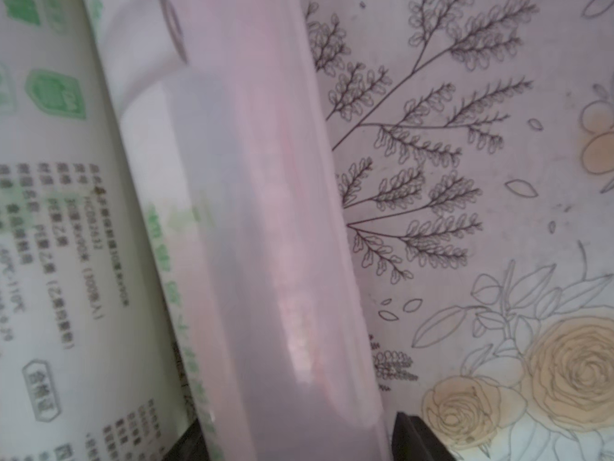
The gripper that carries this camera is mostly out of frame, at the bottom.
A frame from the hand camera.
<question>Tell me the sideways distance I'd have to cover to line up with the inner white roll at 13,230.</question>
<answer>My estimate is 6.4 cm to the left.</answer>
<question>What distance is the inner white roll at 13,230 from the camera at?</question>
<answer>6.7 cm.</answer>
